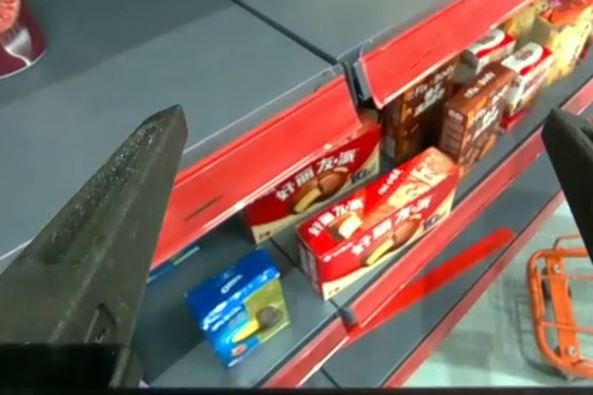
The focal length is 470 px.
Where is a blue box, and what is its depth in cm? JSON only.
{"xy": [236, 302], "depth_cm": 48.8}
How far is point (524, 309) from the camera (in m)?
1.05
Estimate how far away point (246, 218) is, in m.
0.65
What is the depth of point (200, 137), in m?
0.26
